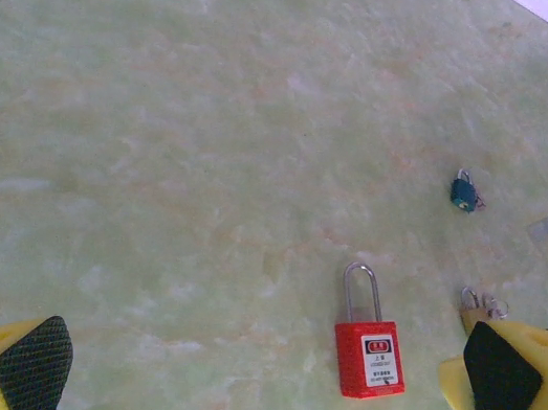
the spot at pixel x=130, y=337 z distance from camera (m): 0.217
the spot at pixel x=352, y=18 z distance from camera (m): 0.407
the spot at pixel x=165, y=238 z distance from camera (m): 0.243
